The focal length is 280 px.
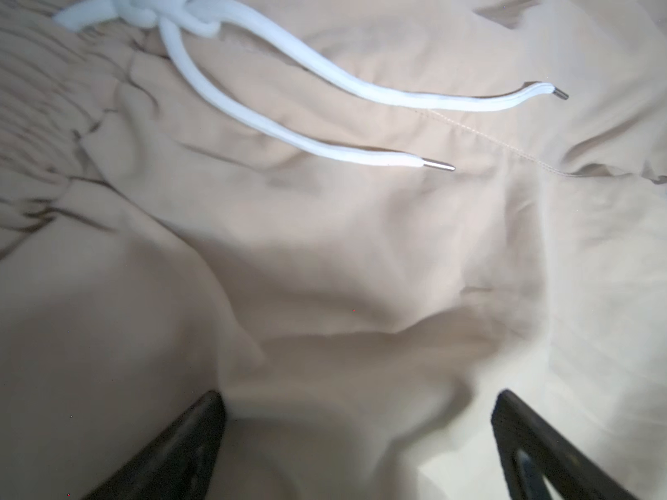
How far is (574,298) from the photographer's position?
16.7 centimetres

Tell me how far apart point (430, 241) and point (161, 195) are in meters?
0.11

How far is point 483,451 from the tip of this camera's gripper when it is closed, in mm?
61

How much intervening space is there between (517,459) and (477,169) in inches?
4.90

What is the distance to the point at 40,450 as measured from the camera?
89mm

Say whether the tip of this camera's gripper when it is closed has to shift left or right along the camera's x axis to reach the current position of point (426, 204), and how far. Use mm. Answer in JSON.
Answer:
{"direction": "right", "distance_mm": 38}

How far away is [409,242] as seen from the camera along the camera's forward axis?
0.13 m

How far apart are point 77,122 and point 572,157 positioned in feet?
0.84

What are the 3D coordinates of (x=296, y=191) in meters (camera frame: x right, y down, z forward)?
(-0.015, -0.023, 0.118)

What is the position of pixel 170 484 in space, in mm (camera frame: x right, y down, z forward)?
(-41, 56, 78)

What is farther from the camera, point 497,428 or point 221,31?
point 221,31

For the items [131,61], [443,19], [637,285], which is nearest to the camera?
[131,61]

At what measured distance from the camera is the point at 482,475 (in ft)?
0.36

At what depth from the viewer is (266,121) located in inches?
4.57

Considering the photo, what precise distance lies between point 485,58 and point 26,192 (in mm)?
199

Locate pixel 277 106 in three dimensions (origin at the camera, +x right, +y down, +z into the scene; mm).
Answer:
(-23, -58, 122)

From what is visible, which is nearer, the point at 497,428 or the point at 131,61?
the point at 497,428

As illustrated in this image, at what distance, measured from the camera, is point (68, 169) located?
10.0cm

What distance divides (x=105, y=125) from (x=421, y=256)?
5.11 inches

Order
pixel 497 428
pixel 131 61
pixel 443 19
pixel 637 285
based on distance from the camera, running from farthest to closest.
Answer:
pixel 637 285, pixel 443 19, pixel 131 61, pixel 497 428

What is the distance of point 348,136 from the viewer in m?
0.13

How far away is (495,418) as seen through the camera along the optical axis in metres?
0.09

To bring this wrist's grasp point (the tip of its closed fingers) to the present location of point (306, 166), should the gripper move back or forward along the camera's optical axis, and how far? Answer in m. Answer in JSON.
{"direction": "forward", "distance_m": 0.027}

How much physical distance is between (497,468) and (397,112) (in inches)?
6.03

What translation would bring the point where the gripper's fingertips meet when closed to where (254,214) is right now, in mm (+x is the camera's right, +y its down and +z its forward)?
(-38, -62, 17)

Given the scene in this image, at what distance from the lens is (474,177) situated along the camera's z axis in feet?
0.48
